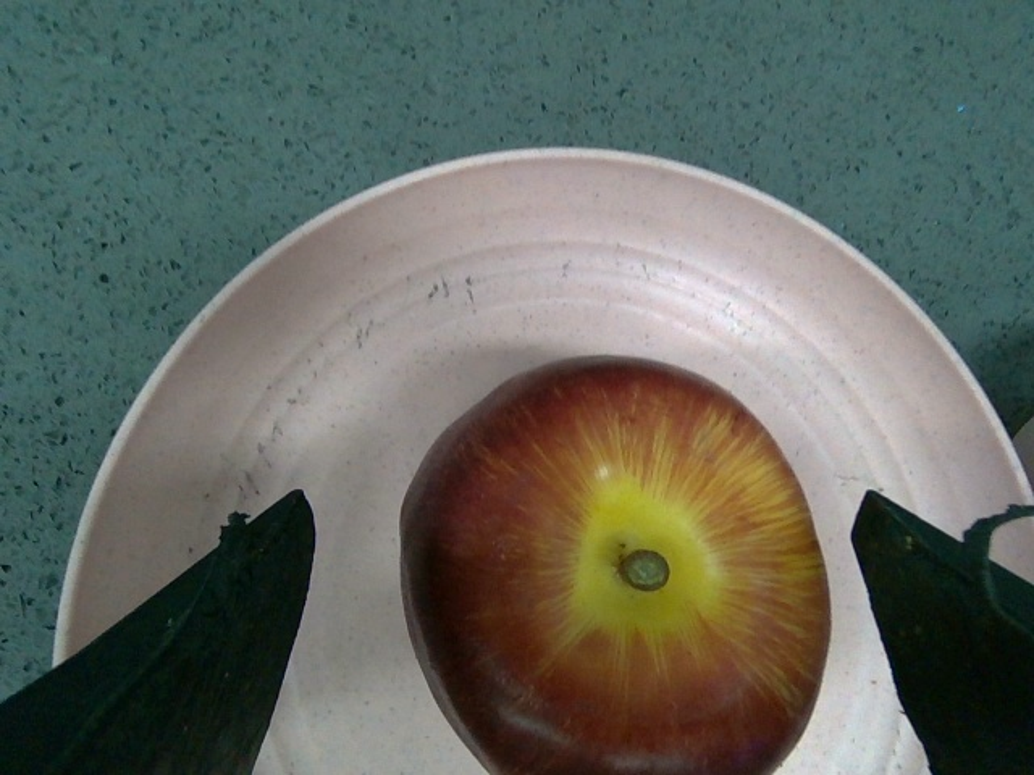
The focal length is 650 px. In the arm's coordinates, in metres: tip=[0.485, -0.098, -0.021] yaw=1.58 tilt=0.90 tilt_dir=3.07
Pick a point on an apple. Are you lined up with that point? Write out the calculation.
Apple: at (616, 593)
Spot straight below the gripper: (581, 514)
Error right in the image ≈ 0.005 m
Error up in the image ≈ -0.012 m
Image right, in the arm's axes = (cos(yaw), sin(yaw)) = (cos(1.58), sin(1.58)) = (-0.009, 1.000)
Image up, in the arm's axes = (-sin(yaw), cos(yaw)) = (-1.000, -0.009)
Move = error right × image right + error up × image up = 0.005 × (-0.009, 1.000) + (-0.012) × (-1.000, -0.009) = (0.012, 0.005) m
Target = tip + move = (0.485, -0.098) + (0.012, 0.005) = (0.497, -0.093) m
Length of the move = √(0.012² + 0.005²) = 0.013 m
Lined up (within 0.02 m)? 0.013 < 0.02, so yes
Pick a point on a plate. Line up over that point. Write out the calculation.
Plate: at (475, 270)
Spot straight below the gripper: (581, 514)
Error right in the image ≈ -0.016 m
Error up in the image ≈ 0.071 m
Image right, in the arm's axes = (cos(yaw), sin(yaw)) = (cos(1.58), sin(1.58)) = (-0.009, 1.000)
Image up, in the arm's axes = (-sin(yaw), cos(yaw)) = (-1.000, -0.009)
Move = error right × image right + error up × image up = -0.016 × (-0.009, 1.000) + 0.071 × (-1.000, -0.009) = (-0.071, -0.017) m
Target = tip + move = (0.485, -0.098) + (-0.071, -0.017) = (0.414, -0.115) m
Length of the move = √((-0.071)² + (-0.017)²) = 0.073 m
Lined up before moving (within 0.02 m)? 0.073 ≥ 0.02, so no
